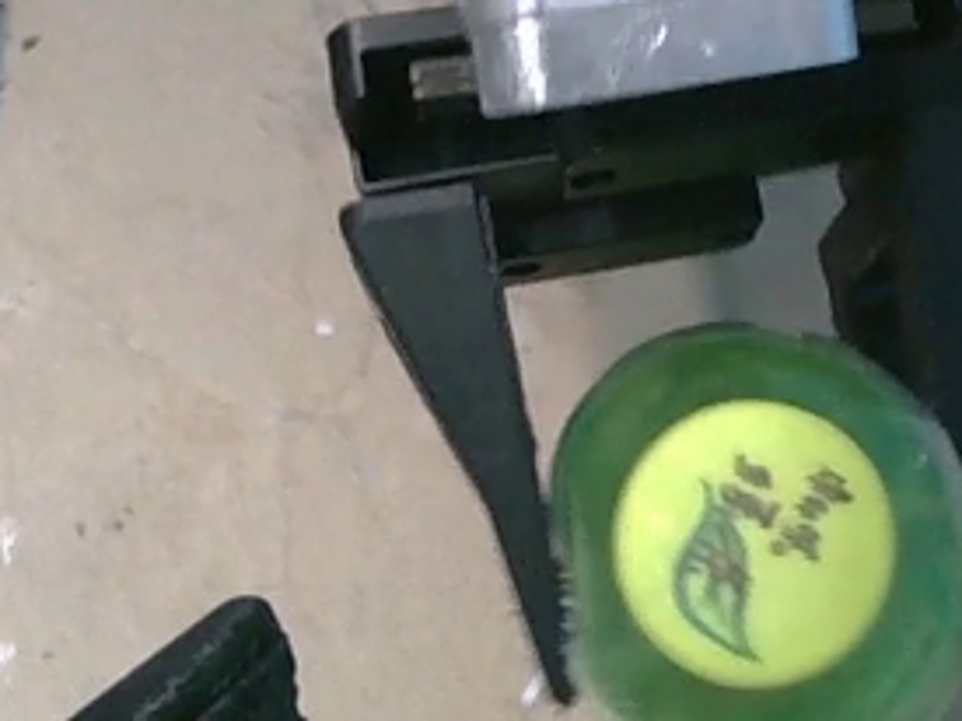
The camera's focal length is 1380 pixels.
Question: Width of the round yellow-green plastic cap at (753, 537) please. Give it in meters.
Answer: 0.029 meters.

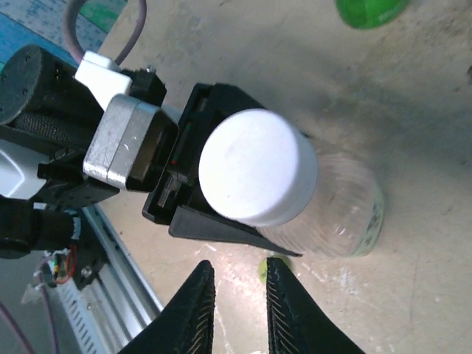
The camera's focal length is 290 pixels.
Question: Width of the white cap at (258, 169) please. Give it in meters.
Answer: 0.043 meters.

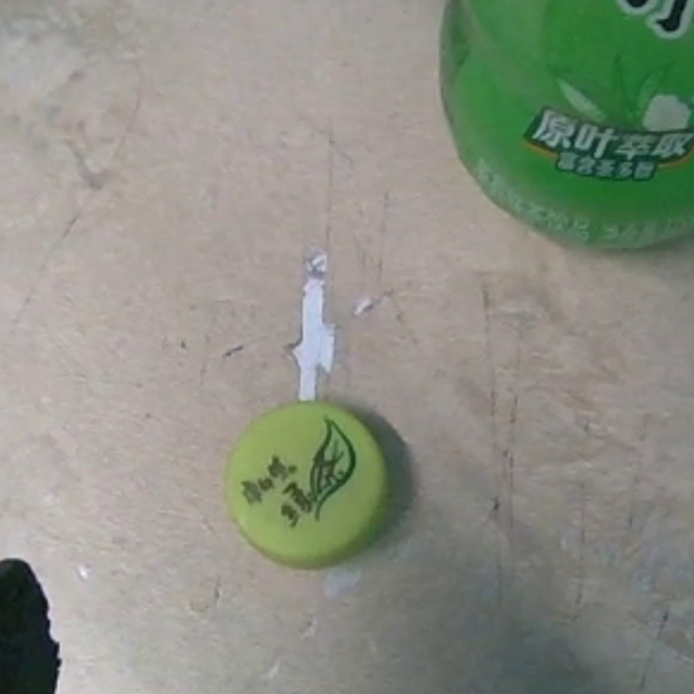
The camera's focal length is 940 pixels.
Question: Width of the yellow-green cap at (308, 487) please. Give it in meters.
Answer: 0.029 meters.

